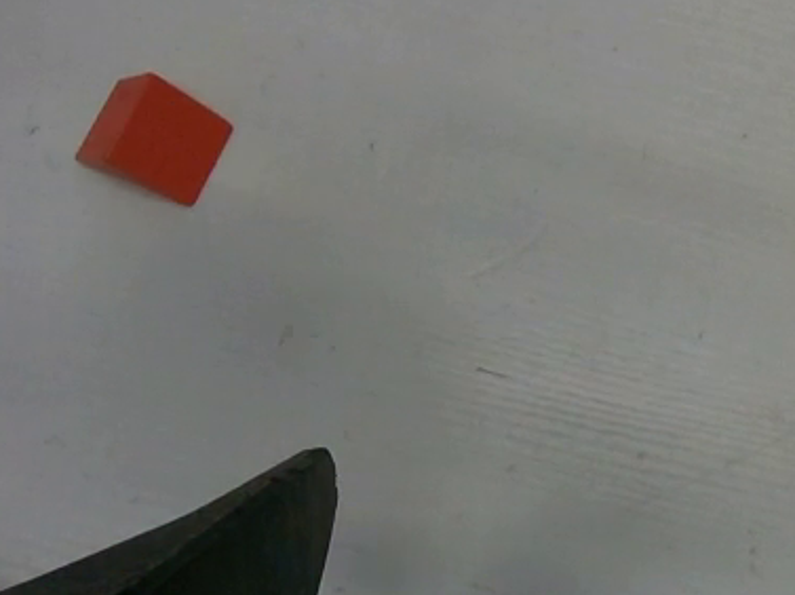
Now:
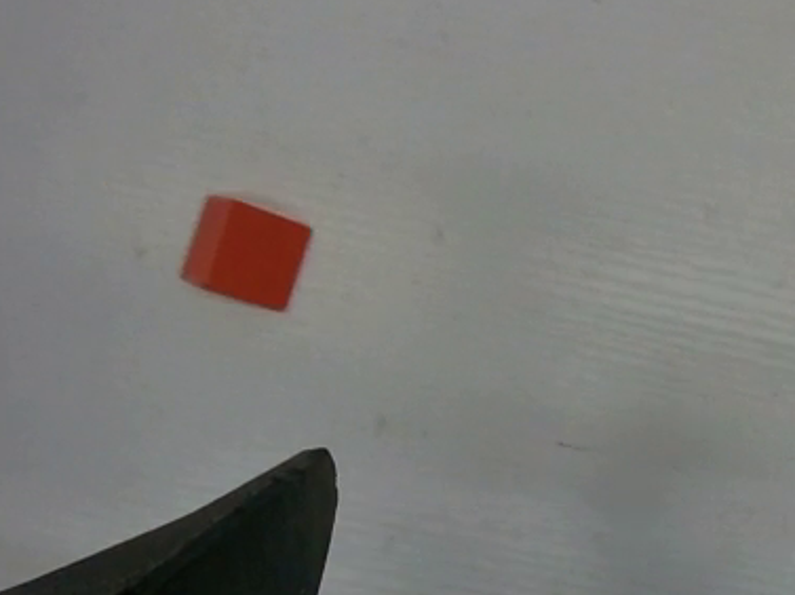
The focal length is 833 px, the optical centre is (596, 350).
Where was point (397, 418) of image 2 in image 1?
[305, 329]
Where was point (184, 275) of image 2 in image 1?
[80, 155]
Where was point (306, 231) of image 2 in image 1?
[227, 127]
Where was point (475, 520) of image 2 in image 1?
[380, 443]
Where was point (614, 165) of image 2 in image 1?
[556, 99]
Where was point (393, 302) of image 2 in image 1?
[313, 209]
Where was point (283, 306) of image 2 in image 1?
[192, 202]
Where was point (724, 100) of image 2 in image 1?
[666, 52]
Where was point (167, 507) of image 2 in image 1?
[22, 409]
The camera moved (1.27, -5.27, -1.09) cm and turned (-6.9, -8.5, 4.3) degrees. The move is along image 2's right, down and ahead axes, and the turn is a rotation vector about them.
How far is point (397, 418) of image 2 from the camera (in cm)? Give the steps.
Match in image 1: (305, 329)
Lens distortion: small
Corrected for the turn = (305, 329) rotated by (6.9, 8.5, -4.3) degrees = (431, 247)
Shift in y = 247 - 418 = -171 px
Pixels from centre = 247 - 350 = -103 px
Depth = (focal length * move down - pixels from centre * move ahead) / shift = (833 * (-5.27) - (-103) * (-1.09)) / (-171) = (-4389.91 - 112.27) / (-171) = -4502.18 / (-171) = 26.3 cm
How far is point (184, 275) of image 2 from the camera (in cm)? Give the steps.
Match in image 1: (80, 155)
Lens distortion: too large to triangulate
Depth by eye ~ 26.1 cm
